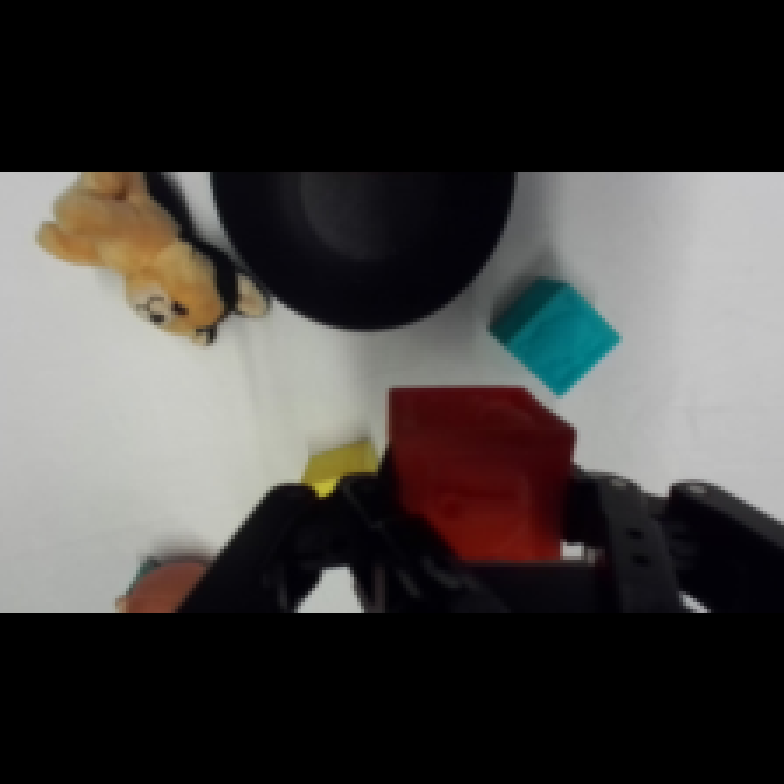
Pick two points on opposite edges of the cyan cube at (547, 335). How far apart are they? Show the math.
Physical size ≈ 5.3 cm
Endpoints: (523, 360), (582, 301)
Size in pixels = sqrt((582 - 523)^2 + (360 - 301)^2) = 83 px
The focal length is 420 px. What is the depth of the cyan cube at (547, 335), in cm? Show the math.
Distance from the camera = focal length * physical size / size in pixels = 420 * 5.3 / 83 = 26.8 cm
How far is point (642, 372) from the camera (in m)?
0.342
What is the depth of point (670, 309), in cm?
32.6
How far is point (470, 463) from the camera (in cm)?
12.3
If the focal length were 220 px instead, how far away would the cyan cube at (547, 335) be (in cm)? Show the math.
Distance from the camera = focal length * physical size / size in pixels = 220 * 5.3 / 83 = 14.0 cm
